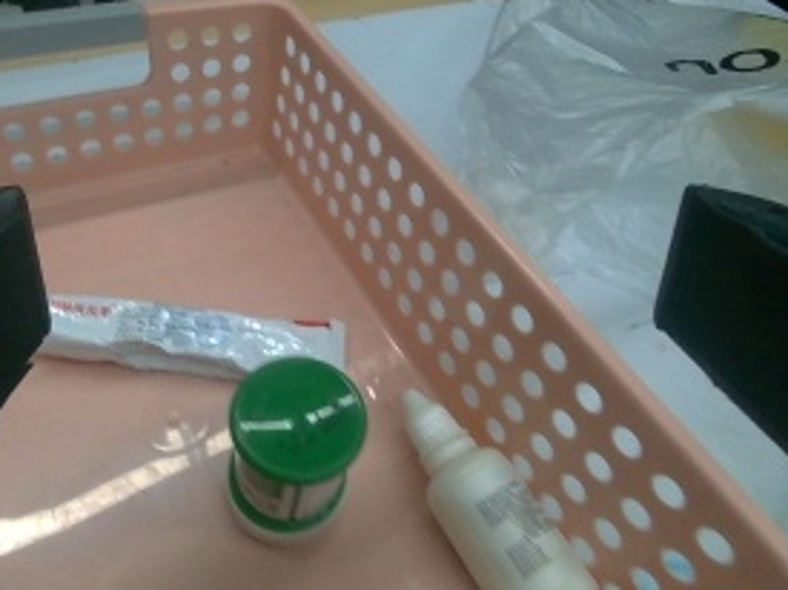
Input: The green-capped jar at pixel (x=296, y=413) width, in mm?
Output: Roughly 34 mm.
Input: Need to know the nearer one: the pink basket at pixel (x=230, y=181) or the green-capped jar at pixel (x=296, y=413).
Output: It's the green-capped jar.
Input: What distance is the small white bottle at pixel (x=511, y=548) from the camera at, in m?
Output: I'd say 0.18 m.
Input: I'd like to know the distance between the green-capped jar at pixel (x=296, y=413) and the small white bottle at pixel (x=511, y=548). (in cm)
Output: About 8 cm, straight-line.
